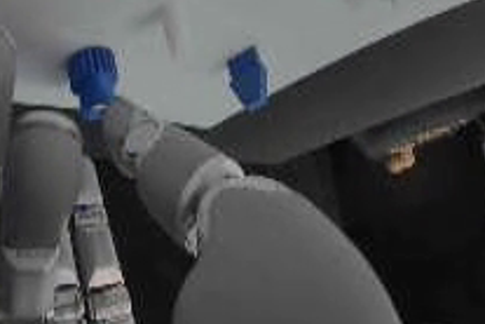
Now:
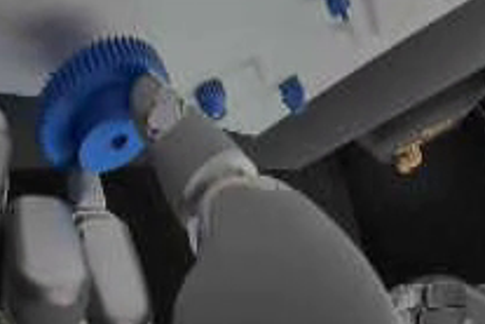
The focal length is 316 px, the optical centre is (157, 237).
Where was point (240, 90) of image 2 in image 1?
[161, 64]
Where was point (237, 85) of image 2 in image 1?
[154, 56]
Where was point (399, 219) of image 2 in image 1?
[388, 219]
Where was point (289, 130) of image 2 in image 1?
[261, 122]
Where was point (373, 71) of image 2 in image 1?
[379, 58]
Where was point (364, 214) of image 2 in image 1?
[352, 209]
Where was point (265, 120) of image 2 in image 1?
[221, 109]
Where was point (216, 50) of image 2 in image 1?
out of view
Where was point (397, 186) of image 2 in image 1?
[389, 186]
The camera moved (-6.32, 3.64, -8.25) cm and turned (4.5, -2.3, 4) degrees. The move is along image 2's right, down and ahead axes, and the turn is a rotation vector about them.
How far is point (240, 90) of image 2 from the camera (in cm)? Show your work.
Same point in image 1: (161, 64)
Lens distortion: too large to triangulate
Depth ≈ 24.0 cm
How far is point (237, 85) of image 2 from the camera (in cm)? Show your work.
Same point in image 1: (154, 56)
Lens distortion: too large to triangulate
Depth ≈ 23.2 cm
